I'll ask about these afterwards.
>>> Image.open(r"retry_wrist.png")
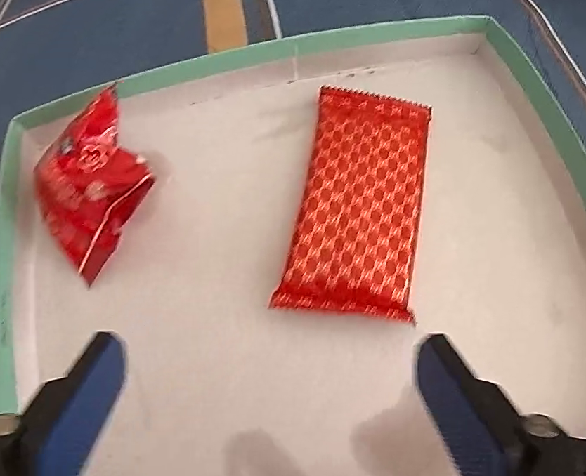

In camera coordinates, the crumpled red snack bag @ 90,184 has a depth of 16.7 centimeters.
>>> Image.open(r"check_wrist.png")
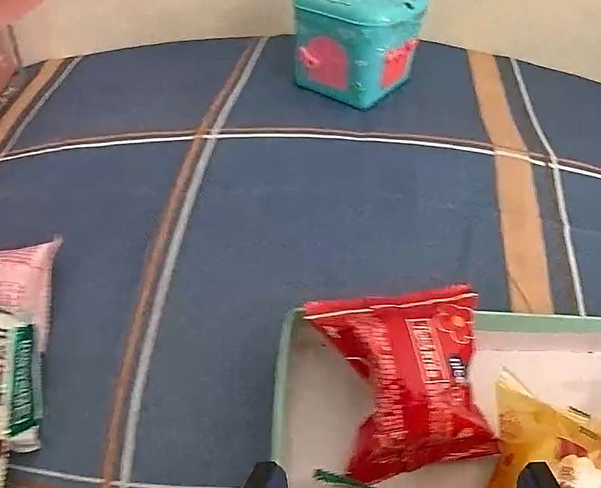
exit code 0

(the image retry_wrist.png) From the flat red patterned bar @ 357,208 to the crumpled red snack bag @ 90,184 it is 11.6 centimeters.
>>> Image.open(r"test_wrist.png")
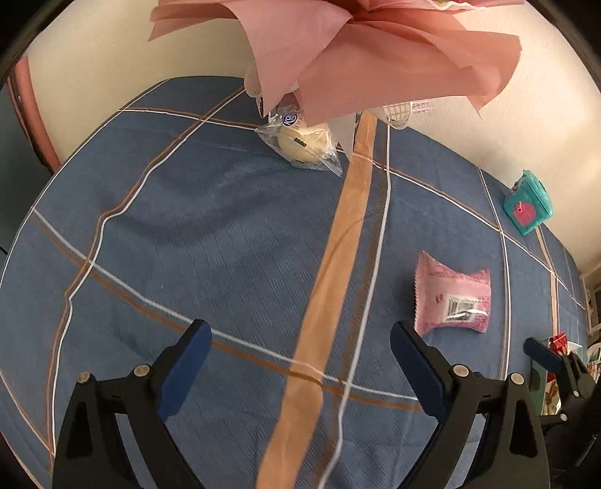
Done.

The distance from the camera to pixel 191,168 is 19.6 centimeters.
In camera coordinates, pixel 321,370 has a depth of 13.9 centimeters.
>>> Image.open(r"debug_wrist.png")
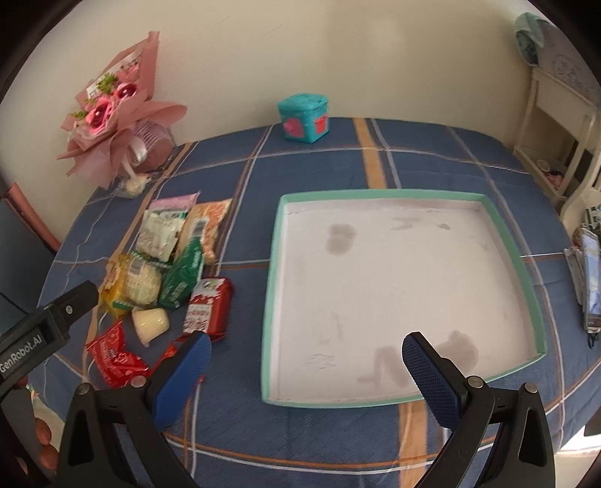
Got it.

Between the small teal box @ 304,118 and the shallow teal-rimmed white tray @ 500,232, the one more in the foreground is the shallow teal-rimmed white tray.
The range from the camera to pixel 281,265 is 25.2 centimeters.
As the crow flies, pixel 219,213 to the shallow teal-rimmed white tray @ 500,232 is 37.5 centimeters.
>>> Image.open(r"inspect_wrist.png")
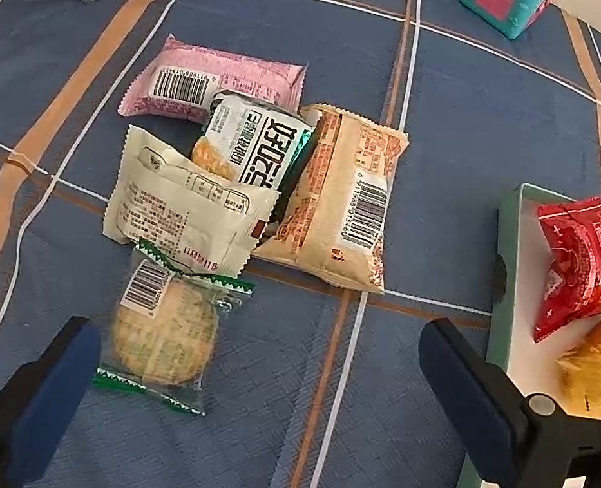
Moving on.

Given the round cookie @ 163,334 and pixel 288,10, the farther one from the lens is pixel 288,10.
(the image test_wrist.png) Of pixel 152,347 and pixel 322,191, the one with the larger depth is pixel 322,191.
